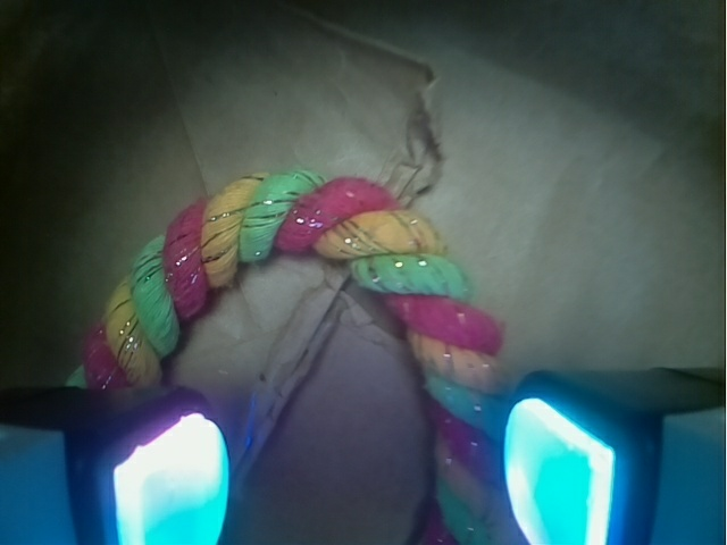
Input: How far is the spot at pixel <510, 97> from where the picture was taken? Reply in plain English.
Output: From the viewpoint of this photo, the spot at pixel <510, 97> is 91 mm away.
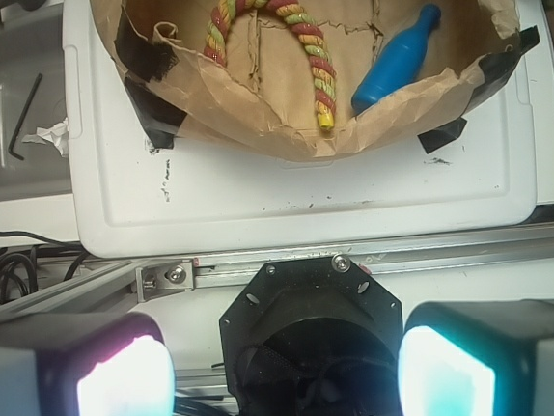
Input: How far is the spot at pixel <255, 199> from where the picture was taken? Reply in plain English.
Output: From the viewpoint of this photo, the spot at pixel <255, 199> is 282 mm away.
